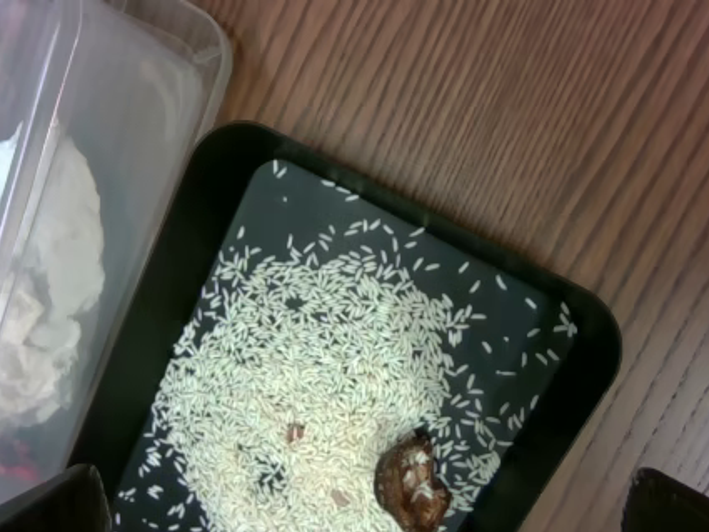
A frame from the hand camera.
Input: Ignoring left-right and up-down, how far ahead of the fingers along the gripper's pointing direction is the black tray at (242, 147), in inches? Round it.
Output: about 7 in
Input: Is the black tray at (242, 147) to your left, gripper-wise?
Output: yes
